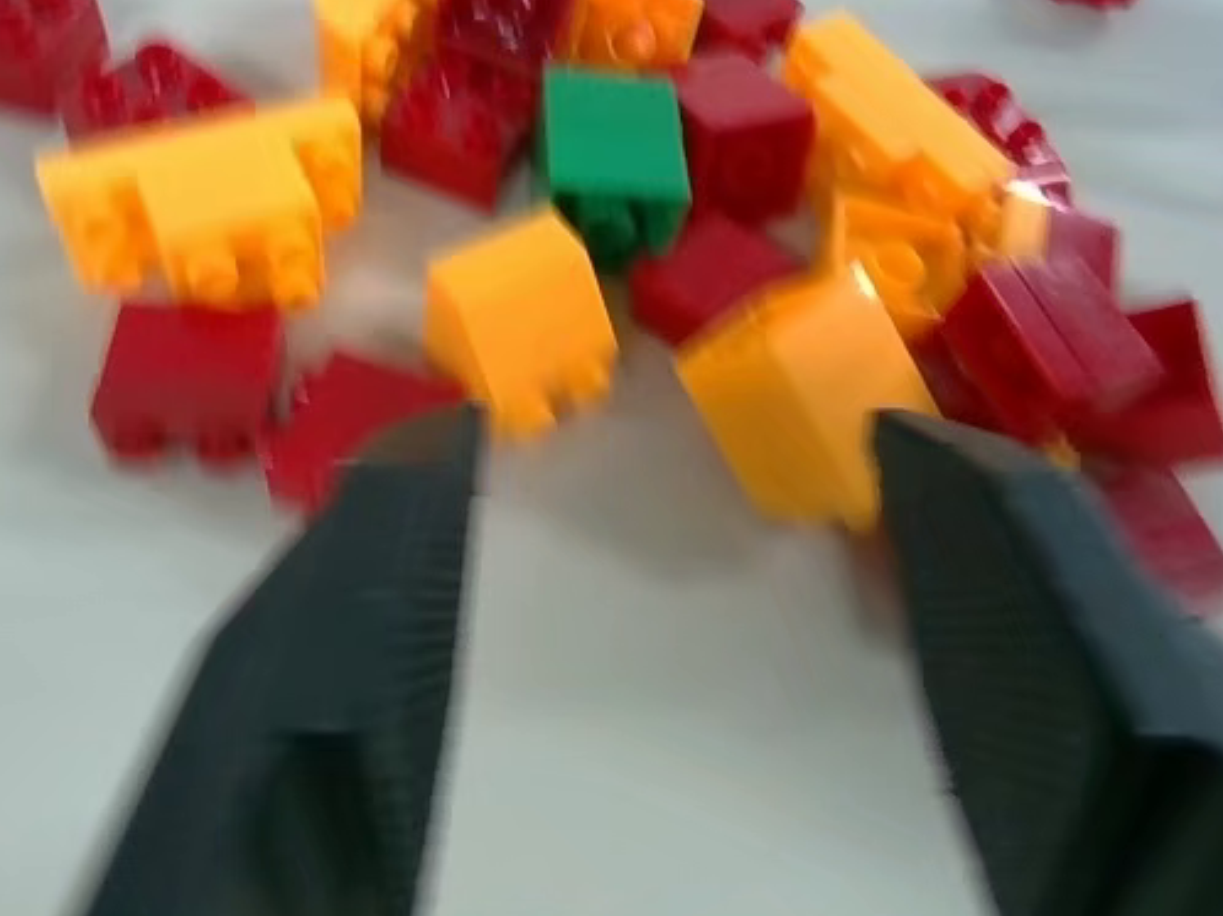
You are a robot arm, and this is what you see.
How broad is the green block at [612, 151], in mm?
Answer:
31 millimetres, roughly.
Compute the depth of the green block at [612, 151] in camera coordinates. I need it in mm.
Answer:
Around 203 millimetres.
